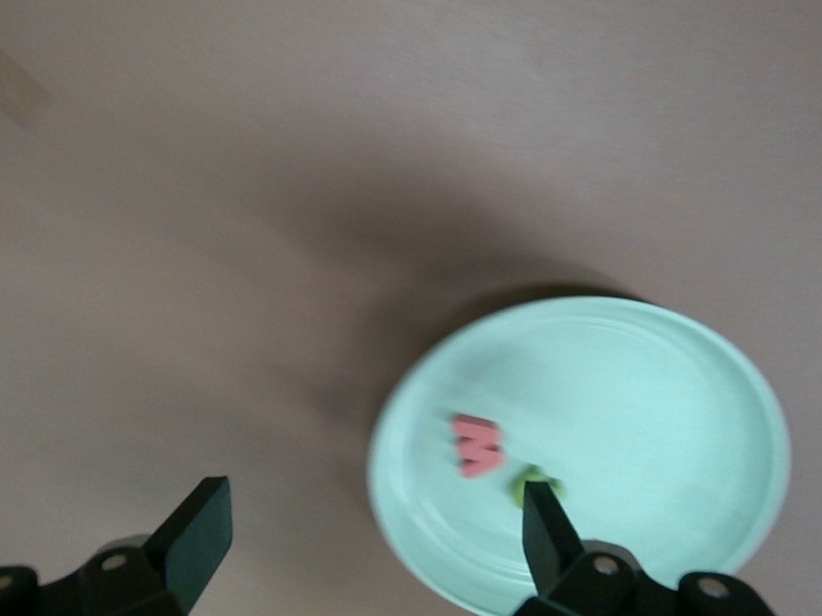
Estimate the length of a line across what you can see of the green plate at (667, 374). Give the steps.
Real span ≈ 19.7 cm
Edges: (368, 483), (783, 414)
Span in the image = √((783 - 368)² + (483 - 414)²) = 421 px
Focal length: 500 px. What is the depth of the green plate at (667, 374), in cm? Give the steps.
Depth = focal length × real span / span in the image = 500 × 19.7 / 421 = 23.4 cm
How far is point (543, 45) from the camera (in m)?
0.207
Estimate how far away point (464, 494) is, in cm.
27.7
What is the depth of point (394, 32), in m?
0.209
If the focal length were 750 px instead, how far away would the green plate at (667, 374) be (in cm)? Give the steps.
Depth = focal length × real span / span in the image = 750 × 19.7 / 421 = 35.1 cm
